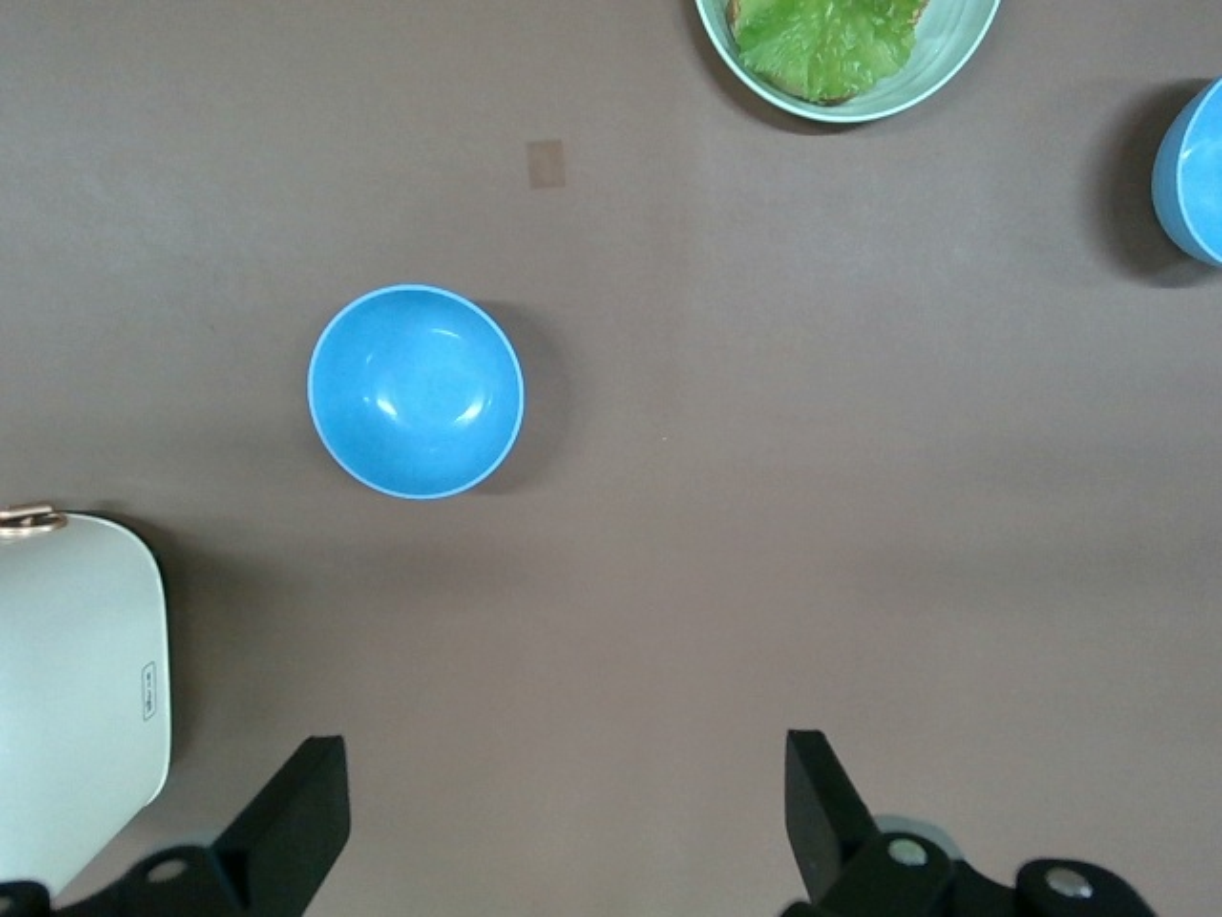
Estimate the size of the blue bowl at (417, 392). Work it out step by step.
Physical span ≈ 13.5 cm
Edges: (308, 391), (524, 391)
Span in pixels = 524 - 308 = 216 px
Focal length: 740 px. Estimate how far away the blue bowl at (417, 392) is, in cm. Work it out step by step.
Distance from the camera = focal length · physical span / span in pixels = 740 · 13.5 / 216 = 46.2 cm
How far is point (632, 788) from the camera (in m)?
0.584
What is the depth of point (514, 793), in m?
0.582
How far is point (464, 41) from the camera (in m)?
0.476
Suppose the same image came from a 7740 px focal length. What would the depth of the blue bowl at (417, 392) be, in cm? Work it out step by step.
Distance from the camera = focal length · physical span / span in pixels = 7740 · 13.5 / 216 = 483.8 cm
